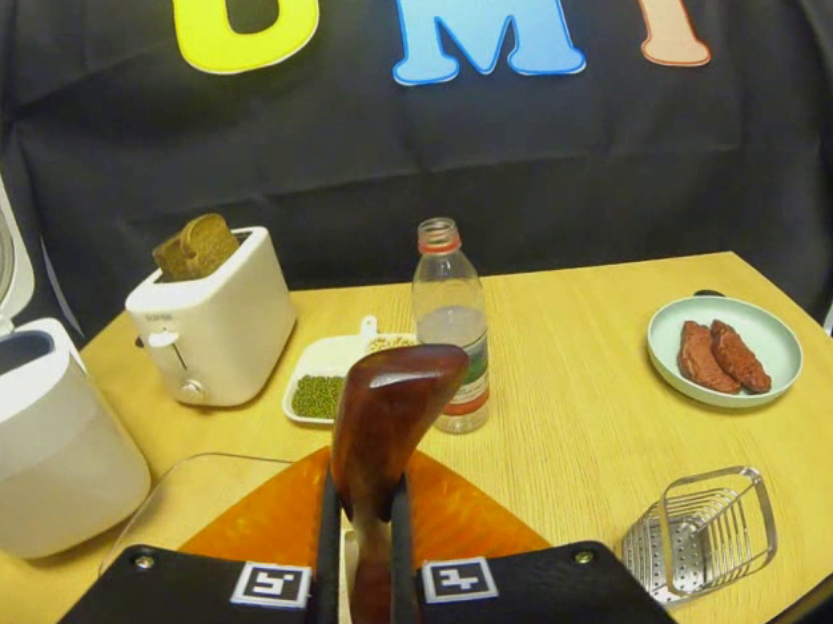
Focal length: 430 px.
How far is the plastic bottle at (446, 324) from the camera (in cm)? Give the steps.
Physical size ~ 5.7 cm
Opposite edges: (416, 328), (486, 320)
Apparent size = sqrt((486 - 416)**2 + (328 - 320)**2) = 70 px
Distance from the camera = focal length * physical size / apparent size = 430 * 5.7 / 70 = 35.0 cm
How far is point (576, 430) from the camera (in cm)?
34.5
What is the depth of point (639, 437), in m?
0.310
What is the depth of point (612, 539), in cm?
21.9
